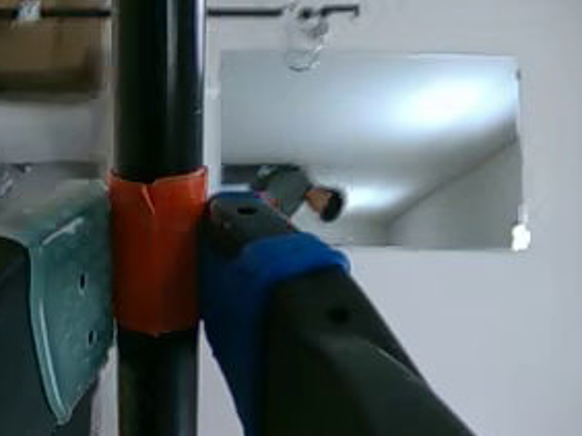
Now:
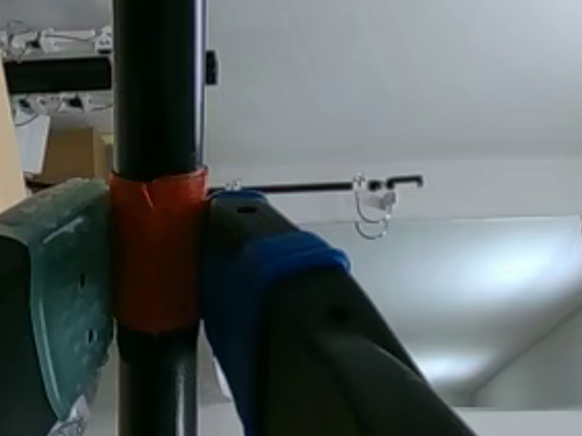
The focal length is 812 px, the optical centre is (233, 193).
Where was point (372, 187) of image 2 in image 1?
[304, 14]
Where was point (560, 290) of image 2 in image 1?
[486, 127]
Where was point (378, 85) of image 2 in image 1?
out of view
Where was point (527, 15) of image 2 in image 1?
out of view
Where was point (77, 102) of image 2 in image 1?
out of view
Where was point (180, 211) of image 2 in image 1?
moved
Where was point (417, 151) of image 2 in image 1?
out of view
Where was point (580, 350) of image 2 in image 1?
[501, 192]
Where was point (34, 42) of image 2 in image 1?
out of view
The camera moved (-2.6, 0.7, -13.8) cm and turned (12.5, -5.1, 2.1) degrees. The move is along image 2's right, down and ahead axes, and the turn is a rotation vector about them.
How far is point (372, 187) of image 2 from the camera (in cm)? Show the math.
In image 1: (304, 14)
Lens distortion: small
Corrected for the turn = (304, 14) rotated by (-12.5, 5.1, -2.1) degrees = (372, 189)
Parallax in y = 189 - 187 = 2 px, too small to triangulate
Estimated depth ≈ 179.9 cm
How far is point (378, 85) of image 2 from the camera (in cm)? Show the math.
In image 1: out of view, so can't triangulate
Estimated depth ≈ 224.5 cm
